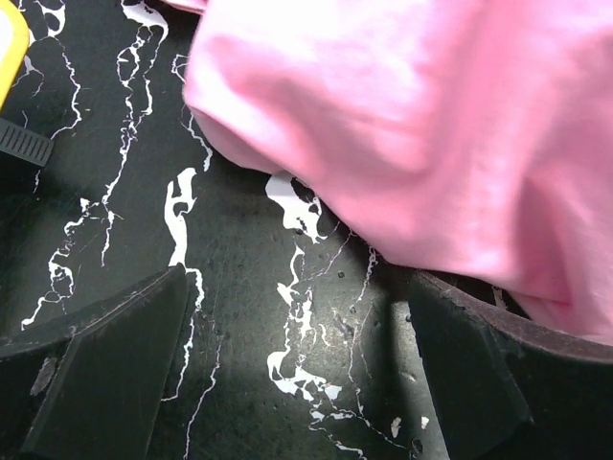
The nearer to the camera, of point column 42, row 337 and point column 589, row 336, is point column 42, row 337.
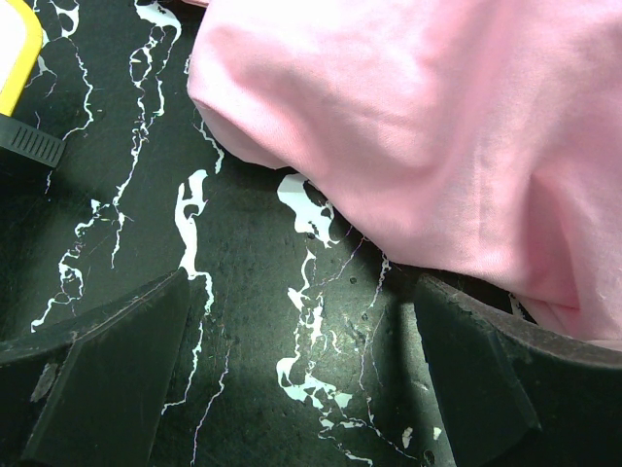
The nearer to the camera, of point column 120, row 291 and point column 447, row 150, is point column 447, row 150.
